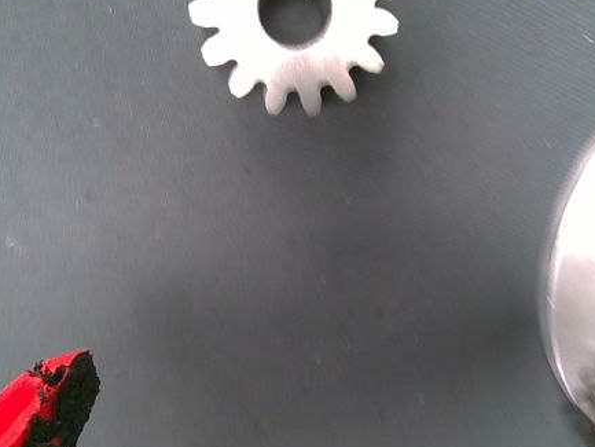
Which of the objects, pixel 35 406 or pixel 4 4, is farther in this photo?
pixel 4 4

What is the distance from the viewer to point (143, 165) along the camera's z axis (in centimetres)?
14.0

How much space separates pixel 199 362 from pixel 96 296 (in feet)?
0.112

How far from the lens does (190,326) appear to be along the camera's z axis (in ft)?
0.494

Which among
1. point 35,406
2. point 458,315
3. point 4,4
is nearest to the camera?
point 35,406

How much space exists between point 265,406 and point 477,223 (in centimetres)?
8.1

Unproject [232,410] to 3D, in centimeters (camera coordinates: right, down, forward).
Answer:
(-1.9, 5.6, 15.7)

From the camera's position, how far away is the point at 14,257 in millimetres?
144

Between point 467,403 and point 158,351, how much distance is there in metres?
0.094

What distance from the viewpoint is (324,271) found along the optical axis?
0.149 metres

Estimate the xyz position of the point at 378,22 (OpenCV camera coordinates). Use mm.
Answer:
(16, -40, 109)

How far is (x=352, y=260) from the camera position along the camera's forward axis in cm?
14.8

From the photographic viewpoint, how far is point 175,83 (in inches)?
5.35

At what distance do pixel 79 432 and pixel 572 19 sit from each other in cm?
14.6

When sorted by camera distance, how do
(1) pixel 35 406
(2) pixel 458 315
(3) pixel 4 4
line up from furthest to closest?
(2) pixel 458 315, (3) pixel 4 4, (1) pixel 35 406

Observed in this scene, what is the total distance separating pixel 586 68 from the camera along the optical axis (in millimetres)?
139

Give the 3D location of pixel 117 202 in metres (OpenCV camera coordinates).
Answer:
(-0.047, -0.005, 0.142)

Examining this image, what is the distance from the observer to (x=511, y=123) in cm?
14.2

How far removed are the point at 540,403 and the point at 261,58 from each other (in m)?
0.133

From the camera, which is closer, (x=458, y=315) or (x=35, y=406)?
(x=35, y=406)

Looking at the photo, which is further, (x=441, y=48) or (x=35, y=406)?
(x=441, y=48)

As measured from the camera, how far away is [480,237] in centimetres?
14.8

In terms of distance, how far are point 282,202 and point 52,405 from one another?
7.8 centimetres
